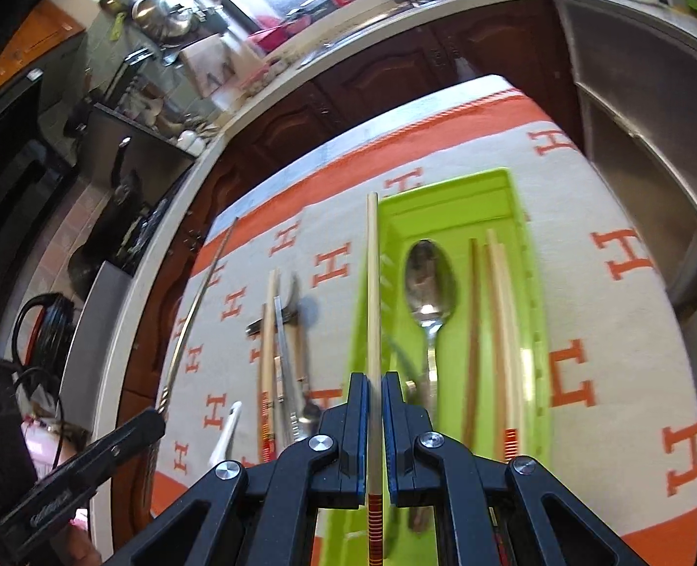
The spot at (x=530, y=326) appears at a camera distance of 0.17 m.
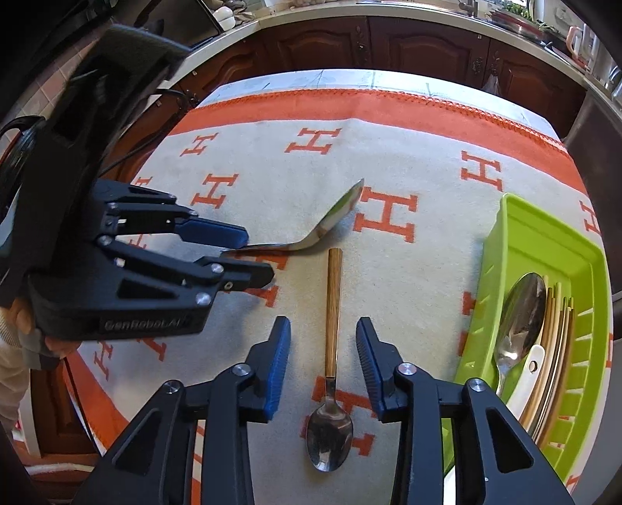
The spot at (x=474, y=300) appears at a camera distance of 0.14 m.
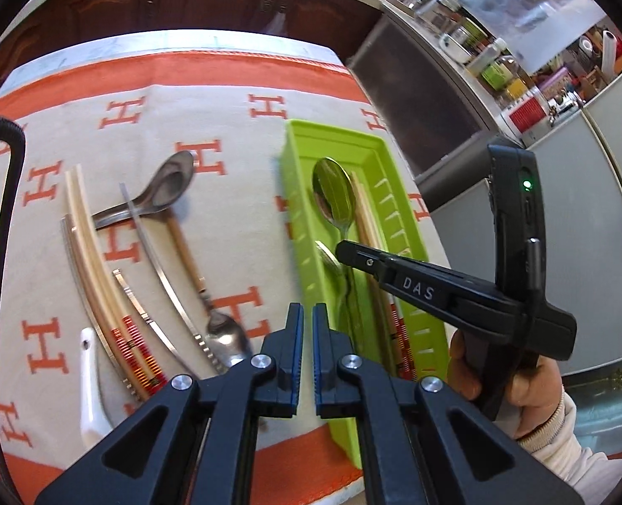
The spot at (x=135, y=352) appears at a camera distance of 0.14 m.
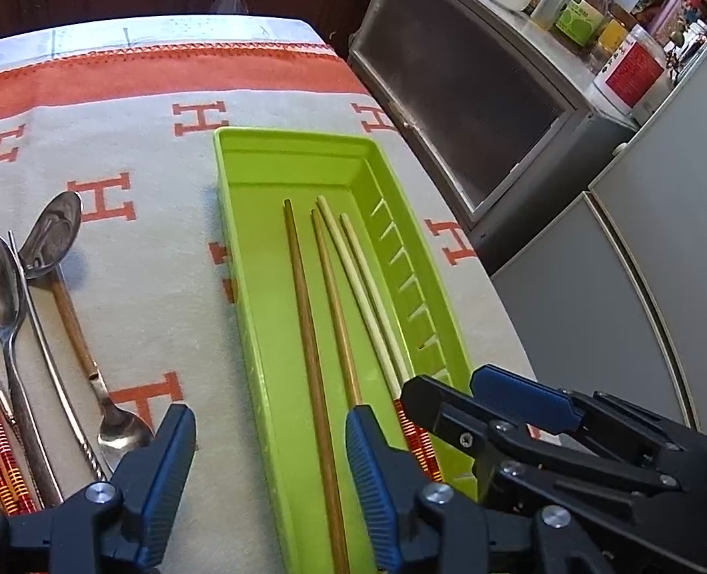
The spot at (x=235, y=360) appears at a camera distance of 0.22 m.
